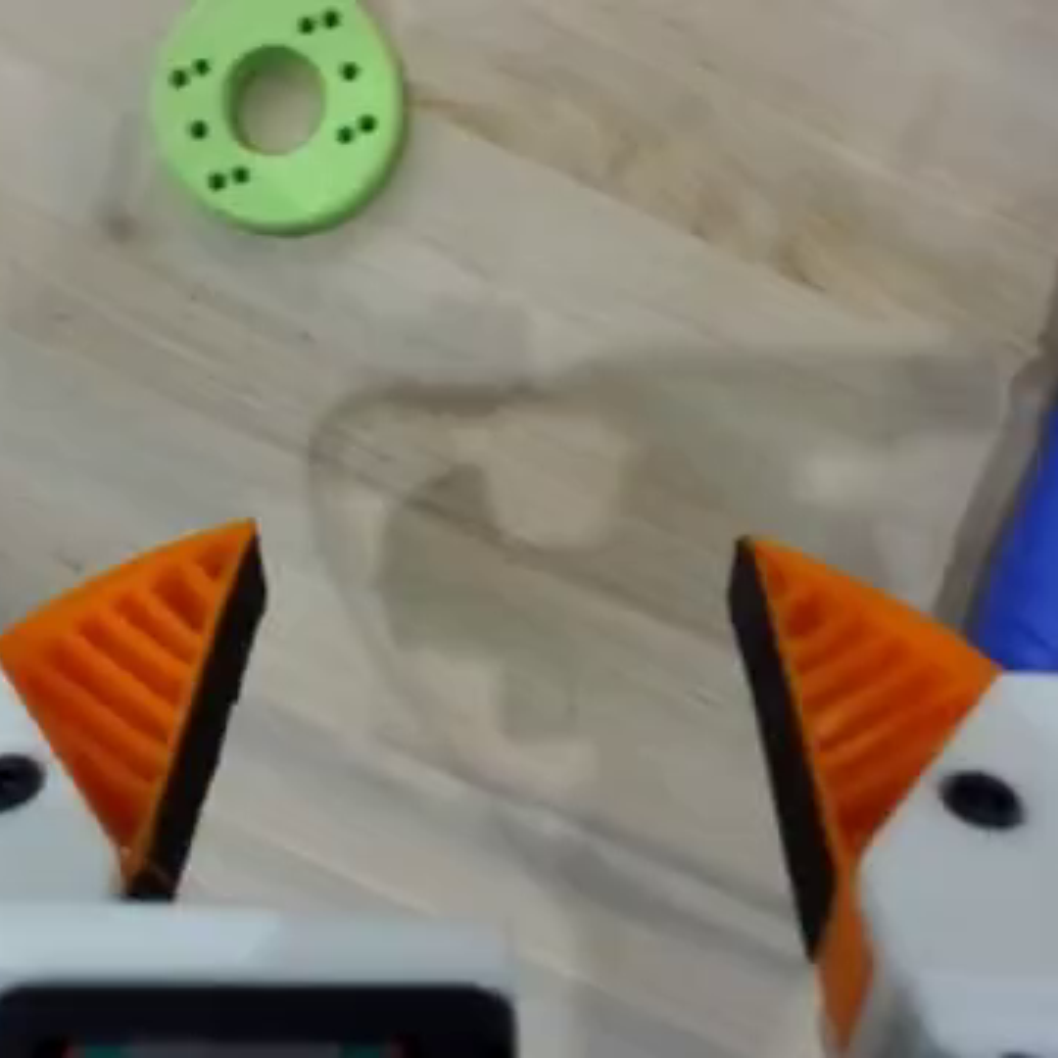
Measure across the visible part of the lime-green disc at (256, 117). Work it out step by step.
Actual size: about 9.1 cm
Opposite edges: (151, 117), (404, 117)
Size in the image = 404 - 151 = 253 px
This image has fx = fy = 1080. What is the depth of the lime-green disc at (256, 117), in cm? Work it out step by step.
Distance from the camera = focal length * actual size / size in the image = 1080 * 9.1 / 253 = 38.8 cm
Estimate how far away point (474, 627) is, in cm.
42.1
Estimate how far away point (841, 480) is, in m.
0.409
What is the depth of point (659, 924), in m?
0.430
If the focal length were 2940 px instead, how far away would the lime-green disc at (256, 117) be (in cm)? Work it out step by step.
Distance from the camera = focal length * actual size / size in the image = 2940 * 9.1 / 253 = 105.7 cm
